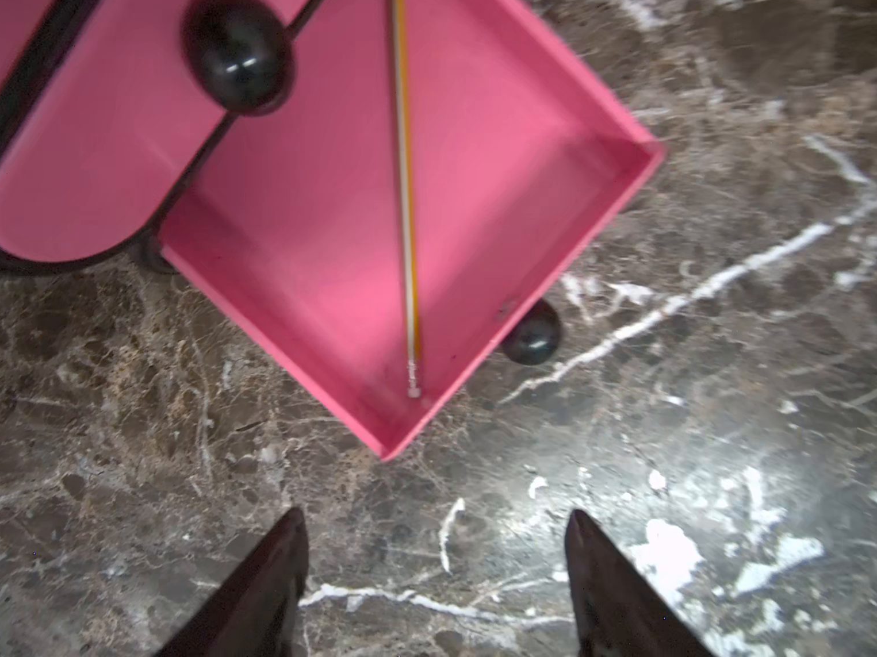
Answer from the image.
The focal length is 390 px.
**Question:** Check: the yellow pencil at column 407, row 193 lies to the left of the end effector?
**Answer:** Yes

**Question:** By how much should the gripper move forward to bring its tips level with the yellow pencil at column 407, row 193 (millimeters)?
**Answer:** 133 mm

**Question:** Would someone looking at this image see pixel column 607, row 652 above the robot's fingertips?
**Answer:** No

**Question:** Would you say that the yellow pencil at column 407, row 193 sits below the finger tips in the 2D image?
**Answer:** No

